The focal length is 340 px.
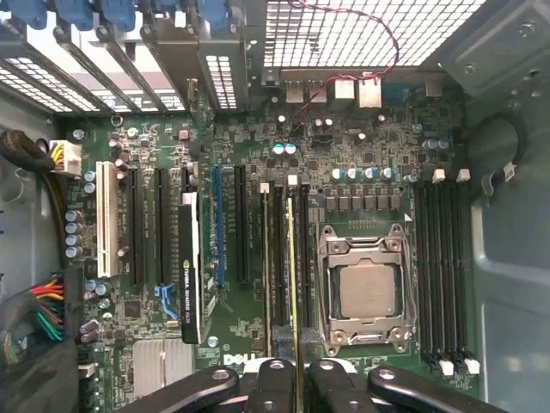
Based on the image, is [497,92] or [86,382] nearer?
[497,92]

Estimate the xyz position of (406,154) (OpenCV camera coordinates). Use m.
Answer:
(0.108, -0.047, 0.277)

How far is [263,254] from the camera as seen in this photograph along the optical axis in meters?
0.267

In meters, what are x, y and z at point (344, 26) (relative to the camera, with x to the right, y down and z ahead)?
(0.039, -0.102, 0.187)

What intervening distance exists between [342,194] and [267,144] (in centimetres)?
7.2

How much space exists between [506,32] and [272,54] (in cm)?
13.1

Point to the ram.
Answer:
(292, 285)

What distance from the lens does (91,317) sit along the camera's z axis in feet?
0.853

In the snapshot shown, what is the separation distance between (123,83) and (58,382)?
192 mm

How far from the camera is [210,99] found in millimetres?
231

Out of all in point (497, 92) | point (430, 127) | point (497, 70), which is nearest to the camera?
point (497, 70)

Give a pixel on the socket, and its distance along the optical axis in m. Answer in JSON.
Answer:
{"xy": [363, 290], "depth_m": 0.264}

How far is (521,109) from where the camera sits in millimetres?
223

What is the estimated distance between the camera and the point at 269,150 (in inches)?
10.70

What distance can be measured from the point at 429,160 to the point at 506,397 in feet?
0.610

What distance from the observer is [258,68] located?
0.772 ft

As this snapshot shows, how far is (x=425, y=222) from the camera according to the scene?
10.85 inches

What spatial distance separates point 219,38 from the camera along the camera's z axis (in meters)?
0.162

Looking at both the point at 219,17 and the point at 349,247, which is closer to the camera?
the point at 219,17
